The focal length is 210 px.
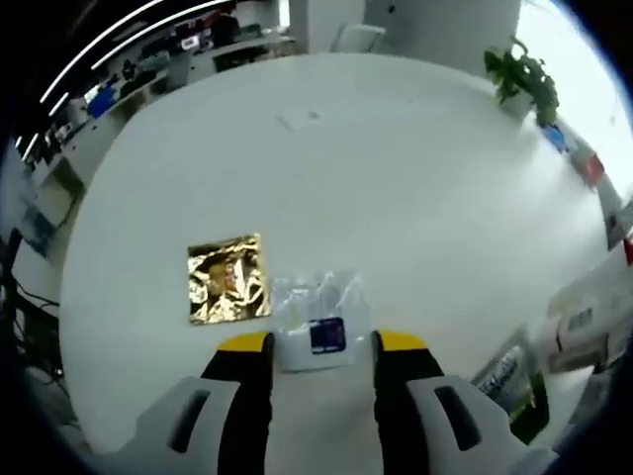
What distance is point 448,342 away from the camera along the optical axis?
0.380ft

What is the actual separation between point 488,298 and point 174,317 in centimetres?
25.4

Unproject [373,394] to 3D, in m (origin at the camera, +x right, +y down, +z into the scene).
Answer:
(0.033, 0.099, 0.102)

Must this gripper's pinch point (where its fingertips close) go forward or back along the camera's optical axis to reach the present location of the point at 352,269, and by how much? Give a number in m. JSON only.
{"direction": "forward", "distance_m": 0.024}

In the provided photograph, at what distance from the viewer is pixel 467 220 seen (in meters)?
0.171

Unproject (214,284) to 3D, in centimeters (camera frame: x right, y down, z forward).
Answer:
(-8.0, 3.6, 14.1)

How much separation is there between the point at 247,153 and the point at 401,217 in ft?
0.591

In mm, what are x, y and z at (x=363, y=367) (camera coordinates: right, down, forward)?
(27, 83, 112)

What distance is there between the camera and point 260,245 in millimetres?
159

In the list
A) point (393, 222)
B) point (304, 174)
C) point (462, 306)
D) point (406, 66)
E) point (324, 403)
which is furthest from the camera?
point (406, 66)

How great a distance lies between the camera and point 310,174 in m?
0.199

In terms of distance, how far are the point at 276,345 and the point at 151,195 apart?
23.1 centimetres

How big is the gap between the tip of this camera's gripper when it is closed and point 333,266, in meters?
0.040

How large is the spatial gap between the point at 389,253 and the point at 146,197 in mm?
281

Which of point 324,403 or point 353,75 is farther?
point 353,75

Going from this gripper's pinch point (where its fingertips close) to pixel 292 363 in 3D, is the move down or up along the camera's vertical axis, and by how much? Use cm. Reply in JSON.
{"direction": "down", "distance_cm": 2.9}

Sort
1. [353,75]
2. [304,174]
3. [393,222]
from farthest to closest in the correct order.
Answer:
[353,75] → [304,174] → [393,222]

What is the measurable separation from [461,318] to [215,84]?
707 mm

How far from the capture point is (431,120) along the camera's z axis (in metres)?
0.280

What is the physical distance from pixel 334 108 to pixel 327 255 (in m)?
0.248

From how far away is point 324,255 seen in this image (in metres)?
0.154

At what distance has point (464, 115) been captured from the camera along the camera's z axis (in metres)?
0.319

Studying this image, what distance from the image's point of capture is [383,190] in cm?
18.8

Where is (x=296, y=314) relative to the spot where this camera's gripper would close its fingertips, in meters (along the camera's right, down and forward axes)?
(-0.014, 0.001, 0.007)

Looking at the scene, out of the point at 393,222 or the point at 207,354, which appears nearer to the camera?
the point at 207,354

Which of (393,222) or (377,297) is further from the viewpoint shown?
(393,222)

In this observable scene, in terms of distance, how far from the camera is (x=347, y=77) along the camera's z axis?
38.5 centimetres
